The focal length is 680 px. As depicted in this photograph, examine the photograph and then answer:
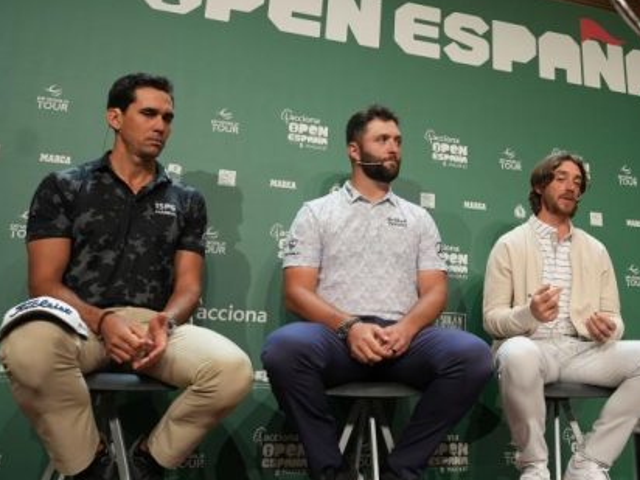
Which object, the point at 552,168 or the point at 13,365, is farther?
the point at 552,168

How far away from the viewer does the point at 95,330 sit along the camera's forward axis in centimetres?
198

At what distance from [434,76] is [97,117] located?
59.3 inches

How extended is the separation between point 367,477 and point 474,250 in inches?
43.5

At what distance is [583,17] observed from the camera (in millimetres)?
3495

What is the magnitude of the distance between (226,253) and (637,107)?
2290mm

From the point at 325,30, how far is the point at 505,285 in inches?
58.0

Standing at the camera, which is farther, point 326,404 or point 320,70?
point 320,70

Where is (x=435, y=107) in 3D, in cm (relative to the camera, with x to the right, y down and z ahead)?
(55, -63, 315)

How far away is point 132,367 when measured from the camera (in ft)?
6.35

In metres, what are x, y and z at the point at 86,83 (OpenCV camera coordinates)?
(-0.93, -0.63, 2.85)

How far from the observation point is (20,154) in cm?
271

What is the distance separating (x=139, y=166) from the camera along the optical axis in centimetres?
239

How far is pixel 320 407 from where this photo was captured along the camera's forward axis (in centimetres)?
190

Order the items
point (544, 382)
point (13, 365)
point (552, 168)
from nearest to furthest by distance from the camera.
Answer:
1. point (13, 365)
2. point (544, 382)
3. point (552, 168)

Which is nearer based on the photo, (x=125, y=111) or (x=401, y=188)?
(x=125, y=111)

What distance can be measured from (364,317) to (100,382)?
0.86 m

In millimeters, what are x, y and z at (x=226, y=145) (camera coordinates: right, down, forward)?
(-381, -395, 2871)

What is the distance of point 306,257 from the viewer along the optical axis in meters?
2.39

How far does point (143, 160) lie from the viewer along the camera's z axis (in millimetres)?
2385

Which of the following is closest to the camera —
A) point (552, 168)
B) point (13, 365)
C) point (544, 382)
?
point (13, 365)

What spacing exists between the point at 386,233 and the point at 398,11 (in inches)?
53.1

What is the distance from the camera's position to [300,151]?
9.62 feet
